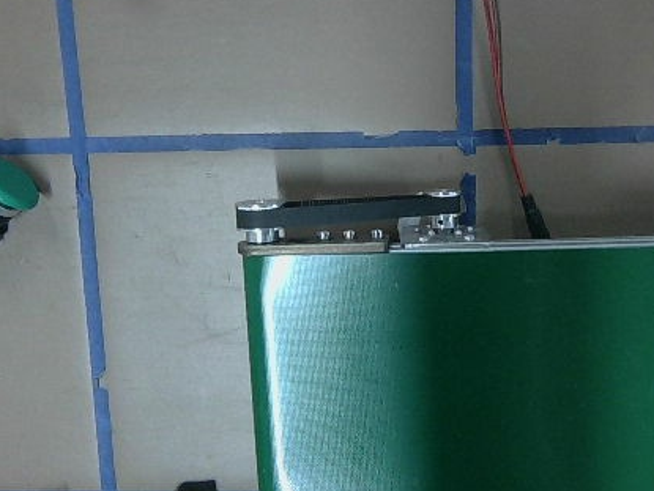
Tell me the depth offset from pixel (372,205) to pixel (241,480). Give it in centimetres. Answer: 10.6
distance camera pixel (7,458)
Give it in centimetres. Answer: 51.9
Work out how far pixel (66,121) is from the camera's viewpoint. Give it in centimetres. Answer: 46.6
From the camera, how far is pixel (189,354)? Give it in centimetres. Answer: 48.8
